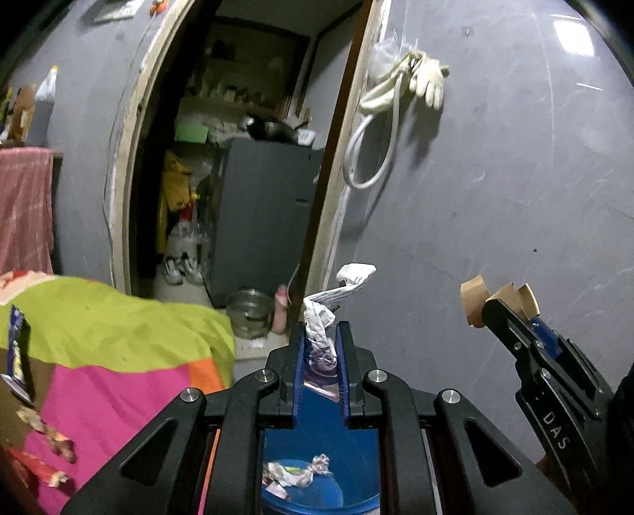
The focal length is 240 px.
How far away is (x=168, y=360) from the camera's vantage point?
183 mm

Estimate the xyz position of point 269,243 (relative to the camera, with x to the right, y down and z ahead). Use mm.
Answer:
(-232, -115, 1135)

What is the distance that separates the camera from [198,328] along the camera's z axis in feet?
0.800

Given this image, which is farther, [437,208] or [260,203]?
[260,203]

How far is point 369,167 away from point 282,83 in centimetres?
146.5

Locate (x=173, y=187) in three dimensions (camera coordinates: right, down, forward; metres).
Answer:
(-0.922, -0.508, 1.285)

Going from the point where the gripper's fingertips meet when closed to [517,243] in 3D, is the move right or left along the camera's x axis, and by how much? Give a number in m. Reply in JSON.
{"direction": "right", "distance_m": 0.427}

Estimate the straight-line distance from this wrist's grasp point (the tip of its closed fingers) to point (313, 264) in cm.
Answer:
77.3

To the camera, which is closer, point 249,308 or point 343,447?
point 343,447

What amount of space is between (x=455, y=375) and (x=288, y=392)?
61.0 centimetres

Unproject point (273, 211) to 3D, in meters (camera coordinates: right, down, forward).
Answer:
(-0.209, -0.256, 1.089)

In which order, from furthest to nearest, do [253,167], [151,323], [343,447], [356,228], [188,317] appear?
[253,167], [356,228], [343,447], [188,317], [151,323]

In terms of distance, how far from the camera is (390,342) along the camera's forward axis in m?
0.725

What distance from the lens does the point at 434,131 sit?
1.893 feet

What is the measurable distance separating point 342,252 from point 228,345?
67.3 centimetres

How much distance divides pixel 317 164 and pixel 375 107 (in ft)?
1.794

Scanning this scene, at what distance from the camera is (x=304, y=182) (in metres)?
1.115

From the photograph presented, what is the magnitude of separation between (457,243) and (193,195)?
1536mm

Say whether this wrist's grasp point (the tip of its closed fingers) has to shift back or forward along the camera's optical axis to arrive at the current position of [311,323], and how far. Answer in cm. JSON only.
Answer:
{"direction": "back", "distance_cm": 2.7}

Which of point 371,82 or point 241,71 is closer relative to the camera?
point 371,82

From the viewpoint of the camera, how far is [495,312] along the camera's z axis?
0.116 metres

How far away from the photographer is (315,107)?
1.337 m

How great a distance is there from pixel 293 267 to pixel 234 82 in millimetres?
1550

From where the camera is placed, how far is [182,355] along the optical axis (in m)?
0.190

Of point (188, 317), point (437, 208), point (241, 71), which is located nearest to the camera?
point (188, 317)

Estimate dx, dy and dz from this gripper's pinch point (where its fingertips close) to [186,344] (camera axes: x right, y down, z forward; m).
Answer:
(-0.129, 0.040, 0.073)

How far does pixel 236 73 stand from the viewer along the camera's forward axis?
138.0 centimetres
